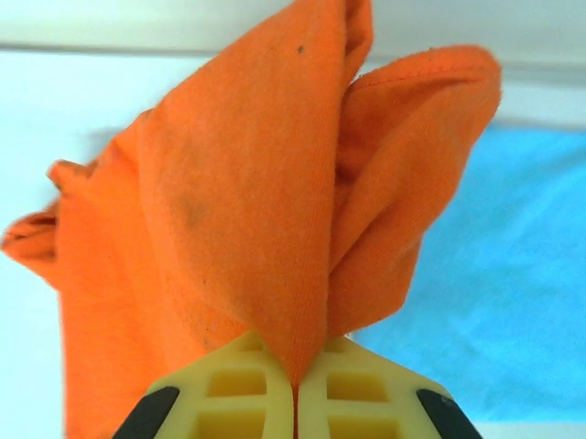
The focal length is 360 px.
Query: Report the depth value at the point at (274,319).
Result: 7.9 cm
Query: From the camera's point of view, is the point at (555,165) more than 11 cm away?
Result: yes
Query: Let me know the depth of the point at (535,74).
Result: 29.8 cm
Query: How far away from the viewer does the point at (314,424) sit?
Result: 5.3 cm
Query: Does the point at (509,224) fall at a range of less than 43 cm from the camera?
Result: yes
